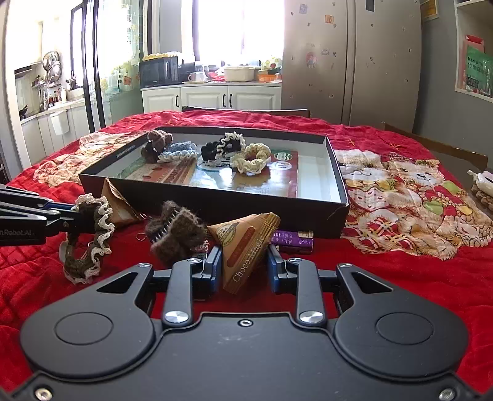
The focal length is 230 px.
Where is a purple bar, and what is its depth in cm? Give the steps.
Location: (293, 242)
Edges: (291, 253), (293, 231)
Size in the image = √((293 - 291)² + (253 - 231)²) = 22 px
True size ≈ 1.9 cm
Distance from the camera = focal length × true size / size in the image = 230 × 1.9 / 22 = 19.9 cm
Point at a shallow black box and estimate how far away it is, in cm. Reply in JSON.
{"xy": [215, 200], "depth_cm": 20.9}
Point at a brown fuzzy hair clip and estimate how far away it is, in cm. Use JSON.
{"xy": [175, 234], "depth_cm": 13.6}
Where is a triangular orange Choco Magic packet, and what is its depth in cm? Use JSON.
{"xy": [246, 250], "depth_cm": 13.0}
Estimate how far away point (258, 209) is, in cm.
20.3
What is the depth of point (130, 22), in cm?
163.3
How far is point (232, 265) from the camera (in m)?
0.128
